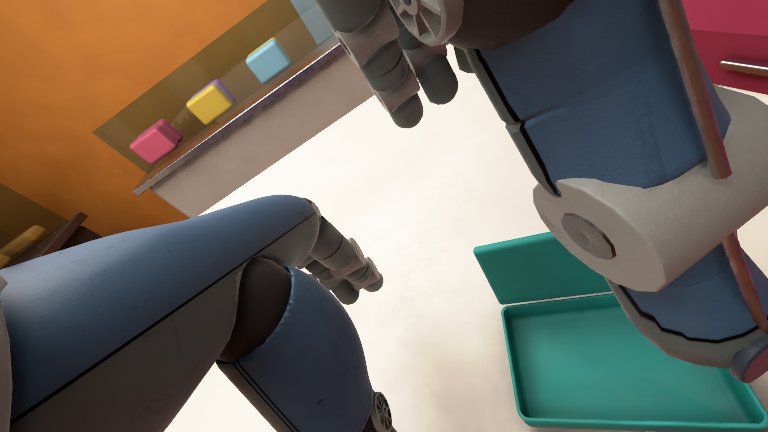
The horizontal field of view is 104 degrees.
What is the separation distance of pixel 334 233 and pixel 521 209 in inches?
11.57

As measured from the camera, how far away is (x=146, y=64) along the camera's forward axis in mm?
2284

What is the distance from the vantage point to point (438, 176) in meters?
0.538

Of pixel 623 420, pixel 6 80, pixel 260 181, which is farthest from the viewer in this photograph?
pixel 6 80

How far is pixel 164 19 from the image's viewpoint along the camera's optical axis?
2168mm

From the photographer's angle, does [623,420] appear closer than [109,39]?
Yes

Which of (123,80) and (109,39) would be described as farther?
(123,80)

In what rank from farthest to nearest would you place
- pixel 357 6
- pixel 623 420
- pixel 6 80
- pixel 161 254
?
pixel 6 80 > pixel 623 420 > pixel 357 6 > pixel 161 254

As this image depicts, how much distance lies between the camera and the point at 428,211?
493mm

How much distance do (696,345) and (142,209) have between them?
3713 mm

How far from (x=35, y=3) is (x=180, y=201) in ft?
4.891

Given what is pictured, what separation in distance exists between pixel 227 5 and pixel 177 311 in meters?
2.882

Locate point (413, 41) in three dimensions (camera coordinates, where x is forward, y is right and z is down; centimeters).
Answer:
(19.2, 1.9, -11.1)

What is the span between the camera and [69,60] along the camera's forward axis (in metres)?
2.153

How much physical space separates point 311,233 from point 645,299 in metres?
0.143

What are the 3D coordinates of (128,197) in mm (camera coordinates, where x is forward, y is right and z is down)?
(2799, -2382, -172)

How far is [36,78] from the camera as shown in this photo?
7.083ft

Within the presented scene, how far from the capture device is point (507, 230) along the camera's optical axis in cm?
39.8

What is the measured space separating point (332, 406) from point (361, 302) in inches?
12.97

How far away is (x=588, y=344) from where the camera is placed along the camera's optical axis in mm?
276

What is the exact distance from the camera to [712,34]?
3.402 feet

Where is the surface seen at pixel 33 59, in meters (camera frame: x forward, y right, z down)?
(2.099, -2.451, -1.094)

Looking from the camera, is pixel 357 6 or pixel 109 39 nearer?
pixel 357 6
